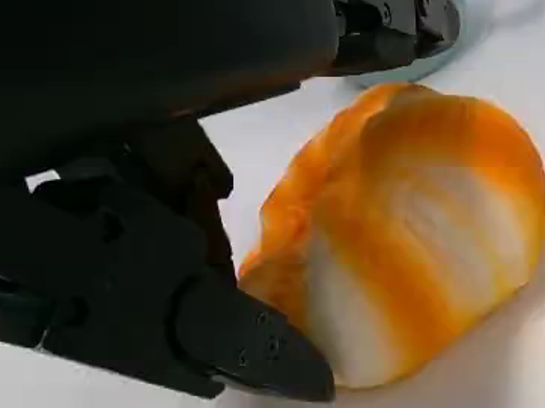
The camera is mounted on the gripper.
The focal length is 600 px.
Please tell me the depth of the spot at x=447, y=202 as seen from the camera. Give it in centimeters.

roughly 13.5 cm

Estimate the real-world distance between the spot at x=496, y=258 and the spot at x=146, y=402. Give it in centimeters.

roughly 12.3 cm

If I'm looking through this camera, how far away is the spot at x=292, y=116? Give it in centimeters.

roughly 31.7 cm

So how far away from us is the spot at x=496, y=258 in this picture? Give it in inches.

roughly 5.4 in

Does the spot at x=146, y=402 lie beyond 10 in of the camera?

no

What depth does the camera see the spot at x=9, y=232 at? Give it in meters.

roughly 0.082 m

